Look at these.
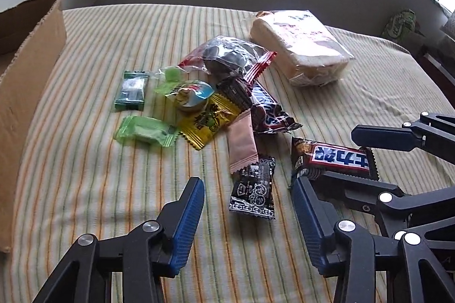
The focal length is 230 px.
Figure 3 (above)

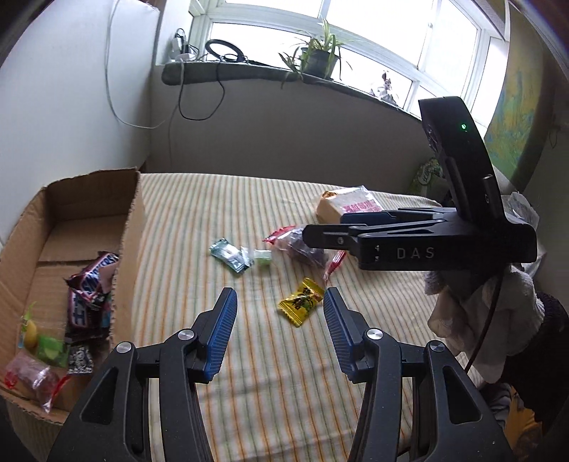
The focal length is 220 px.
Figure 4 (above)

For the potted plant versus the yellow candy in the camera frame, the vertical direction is up.
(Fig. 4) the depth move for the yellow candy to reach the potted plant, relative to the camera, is farther
